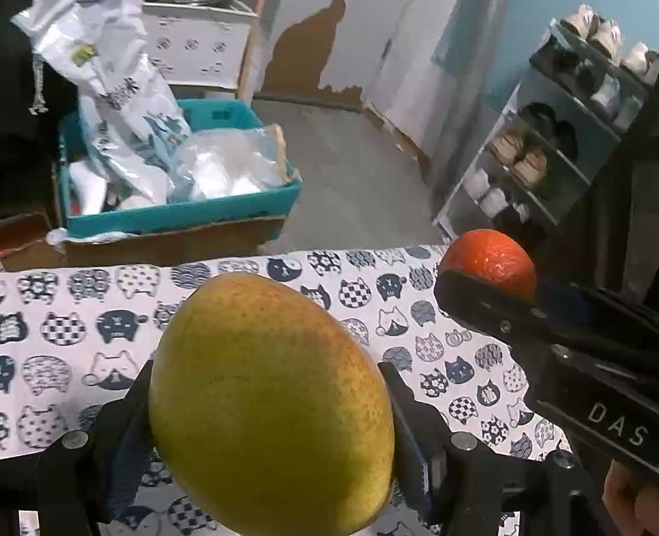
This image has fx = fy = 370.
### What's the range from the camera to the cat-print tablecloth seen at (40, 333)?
240 millimeters

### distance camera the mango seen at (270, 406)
69 millimeters

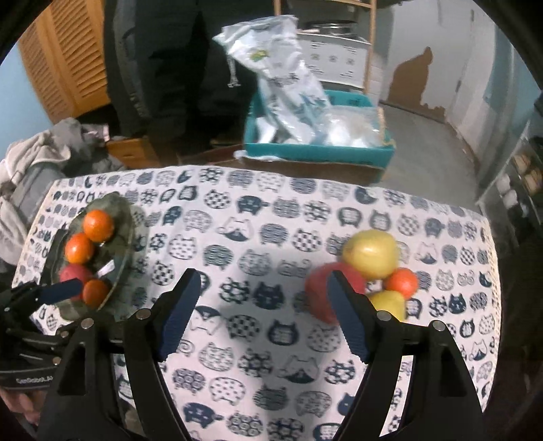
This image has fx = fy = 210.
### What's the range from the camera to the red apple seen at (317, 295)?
203 millimeters

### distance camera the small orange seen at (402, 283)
213 millimeters

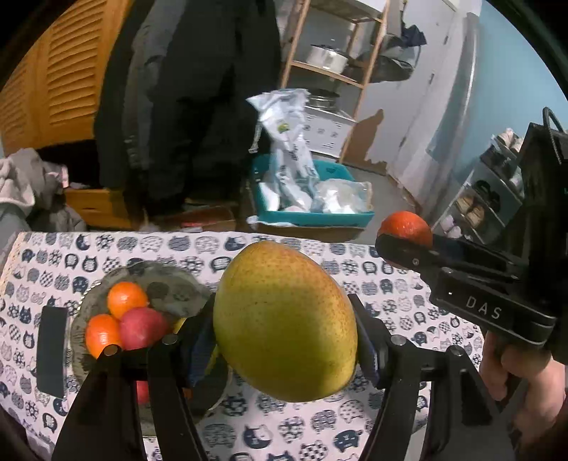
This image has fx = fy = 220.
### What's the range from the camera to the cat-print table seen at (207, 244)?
369 millimeters

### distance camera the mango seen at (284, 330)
68 millimeters

